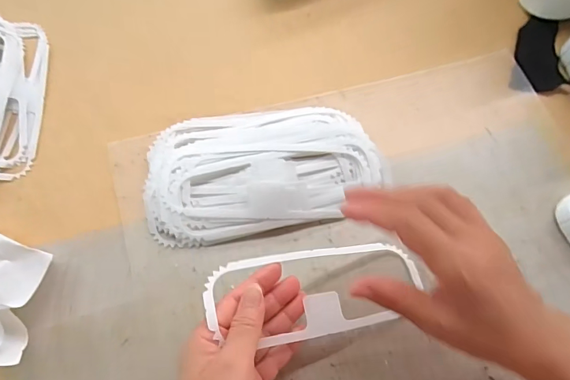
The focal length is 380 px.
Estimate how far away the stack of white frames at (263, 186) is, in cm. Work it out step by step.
Opposite edges: (144, 193), (379, 154)
Physical span ≈ 22.6 cm
Apparent span = √((379 − 144)² + (193 − 154)²) = 238 px
Distance = focal length × physical span ÷ apparent span = 380 × 22.6 ÷ 238 = 36.1 cm
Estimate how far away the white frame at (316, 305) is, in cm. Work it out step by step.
Opposite edges: (205, 312), (420, 276)
Physical span ≈ 16.9 cm
Apparent span = √((420 − 205)² + (312 − 276)²) = 218 px
Distance = focal length × physical span ÷ apparent span = 380 × 16.9 ÷ 218 = 29.5 cm
